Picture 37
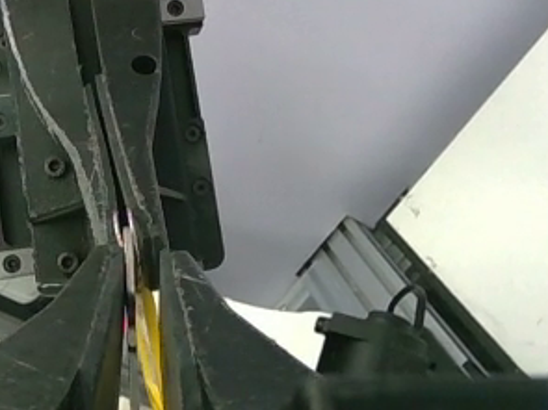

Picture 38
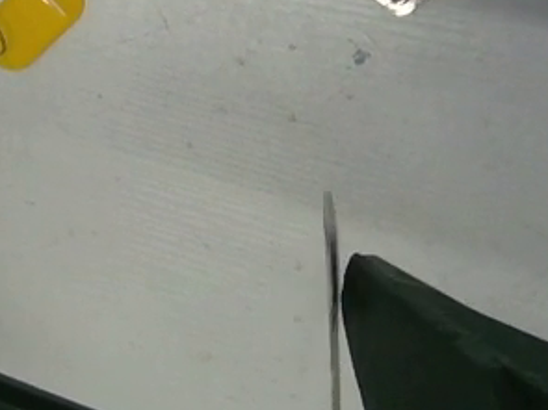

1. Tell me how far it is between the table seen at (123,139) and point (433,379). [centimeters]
17.9 cm.
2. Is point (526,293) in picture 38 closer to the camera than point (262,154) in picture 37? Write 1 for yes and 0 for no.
1
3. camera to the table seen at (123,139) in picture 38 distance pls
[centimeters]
26.4 cm.
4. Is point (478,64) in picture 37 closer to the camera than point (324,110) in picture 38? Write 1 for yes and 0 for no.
0
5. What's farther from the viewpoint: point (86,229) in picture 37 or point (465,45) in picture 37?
Point (465,45) in picture 37.
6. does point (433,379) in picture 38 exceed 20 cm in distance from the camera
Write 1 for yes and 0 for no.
0
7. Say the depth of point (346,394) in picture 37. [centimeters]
3.7 cm.
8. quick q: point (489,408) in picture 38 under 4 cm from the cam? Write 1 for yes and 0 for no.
0
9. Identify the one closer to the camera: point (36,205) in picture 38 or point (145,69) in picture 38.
Point (145,69) in picture 38.
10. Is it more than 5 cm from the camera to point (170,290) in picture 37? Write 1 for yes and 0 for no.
1
